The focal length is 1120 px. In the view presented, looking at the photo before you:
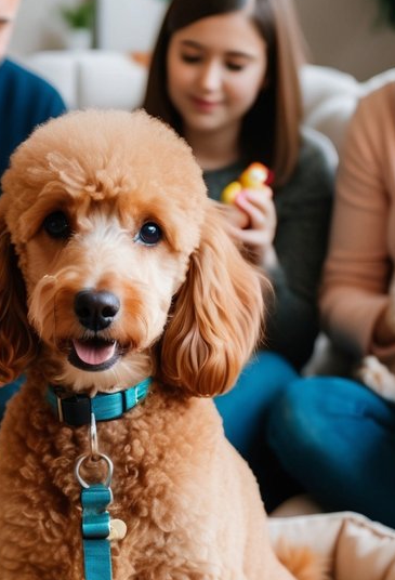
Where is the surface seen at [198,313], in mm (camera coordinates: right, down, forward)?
(1, 27, 1287)

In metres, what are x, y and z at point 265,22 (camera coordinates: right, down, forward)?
(0.14, -0.56, 2.40)

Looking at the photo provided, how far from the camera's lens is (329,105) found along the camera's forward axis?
9.95ft

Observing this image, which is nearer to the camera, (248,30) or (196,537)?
(196,537)

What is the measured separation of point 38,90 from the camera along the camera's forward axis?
2.57 metres

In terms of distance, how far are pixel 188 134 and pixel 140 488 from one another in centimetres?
138

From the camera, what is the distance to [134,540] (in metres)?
1.23

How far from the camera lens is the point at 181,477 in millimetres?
1256

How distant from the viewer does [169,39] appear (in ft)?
8.11

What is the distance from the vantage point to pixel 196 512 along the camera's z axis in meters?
1.24

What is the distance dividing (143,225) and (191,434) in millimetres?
248

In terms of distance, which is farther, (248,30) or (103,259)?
(248,30)

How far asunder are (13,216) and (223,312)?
0.87ft

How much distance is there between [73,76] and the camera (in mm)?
3487

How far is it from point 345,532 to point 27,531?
2.44 ft

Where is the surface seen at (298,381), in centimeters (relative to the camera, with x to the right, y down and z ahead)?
(20, 18, 225)

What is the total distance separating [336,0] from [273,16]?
12.6ft

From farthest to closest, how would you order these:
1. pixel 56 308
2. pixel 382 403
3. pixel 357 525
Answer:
1. pixel 382 403
2. pixel 357 525
3. pixel 56 308

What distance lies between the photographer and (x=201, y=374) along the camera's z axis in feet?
4.17

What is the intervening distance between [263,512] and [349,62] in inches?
195

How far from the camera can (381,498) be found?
2101 mm

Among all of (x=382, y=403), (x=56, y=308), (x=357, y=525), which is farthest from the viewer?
(x=382, y=403)

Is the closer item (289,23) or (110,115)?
(110,115)
